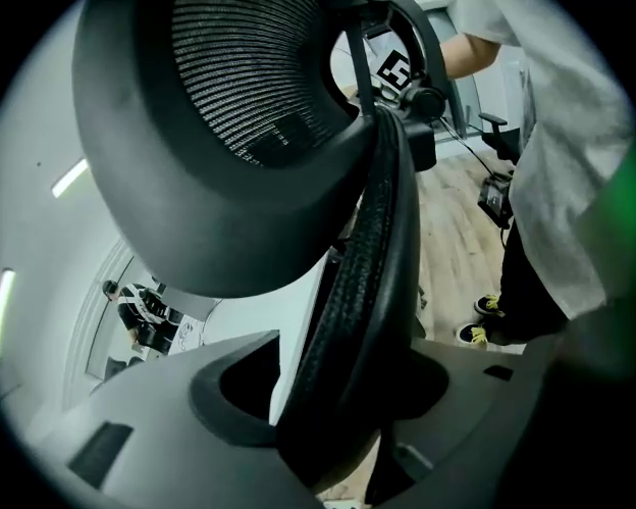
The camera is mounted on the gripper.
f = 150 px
the spot at (431,189) depth value	1318 millimeters
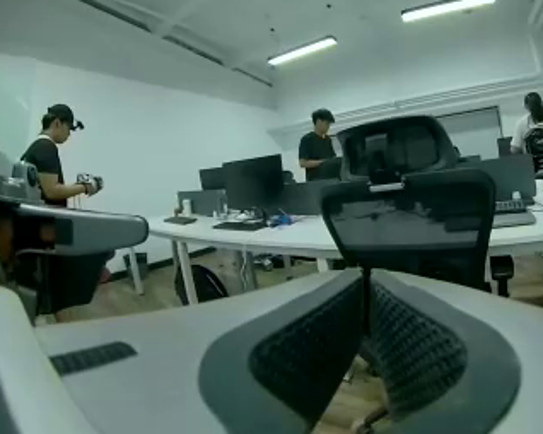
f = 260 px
the spot at (149,5) depth value	3006 millimeters
